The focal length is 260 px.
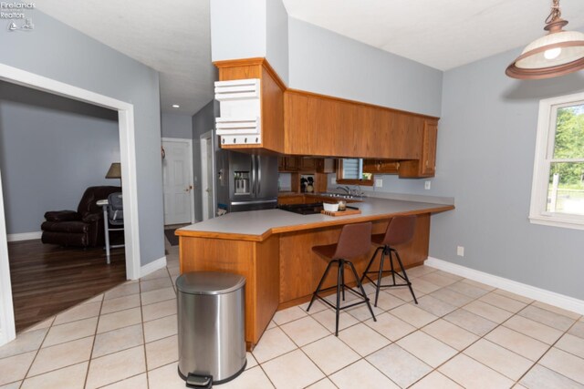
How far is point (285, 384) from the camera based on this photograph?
1.66 m

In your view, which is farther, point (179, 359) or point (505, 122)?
point (505, 122)

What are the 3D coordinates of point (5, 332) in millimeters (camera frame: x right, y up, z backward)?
(-2204, -1065, -2029)

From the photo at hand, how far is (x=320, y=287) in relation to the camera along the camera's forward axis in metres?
2.73

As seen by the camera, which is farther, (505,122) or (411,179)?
(411,179)

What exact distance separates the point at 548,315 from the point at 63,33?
17.1 feet

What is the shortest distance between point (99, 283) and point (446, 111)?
492 centimetres

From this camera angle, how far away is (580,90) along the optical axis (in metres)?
2.49

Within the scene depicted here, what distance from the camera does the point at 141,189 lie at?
3322 millimetres

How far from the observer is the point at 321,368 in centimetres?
181

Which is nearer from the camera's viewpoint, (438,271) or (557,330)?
(557,330)

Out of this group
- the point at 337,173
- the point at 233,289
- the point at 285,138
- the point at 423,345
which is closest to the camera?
the point at 233,289

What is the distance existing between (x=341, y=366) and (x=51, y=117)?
21.4ft

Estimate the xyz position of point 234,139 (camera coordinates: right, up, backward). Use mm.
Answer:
(-442, 424, -2047)

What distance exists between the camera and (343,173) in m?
4.87

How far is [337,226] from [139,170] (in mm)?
2490

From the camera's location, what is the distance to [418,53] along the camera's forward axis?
3107mm

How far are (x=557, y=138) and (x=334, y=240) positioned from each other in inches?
98.3

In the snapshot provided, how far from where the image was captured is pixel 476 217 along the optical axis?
328 centimetres

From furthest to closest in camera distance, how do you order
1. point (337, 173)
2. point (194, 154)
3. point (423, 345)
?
point (194, 154) > point (337, 173) > point (423, 345)

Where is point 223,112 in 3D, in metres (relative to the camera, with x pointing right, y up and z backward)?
(-0.54, 0.64, -2.06)

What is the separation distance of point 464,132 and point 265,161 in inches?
107

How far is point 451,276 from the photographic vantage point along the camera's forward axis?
3.43m
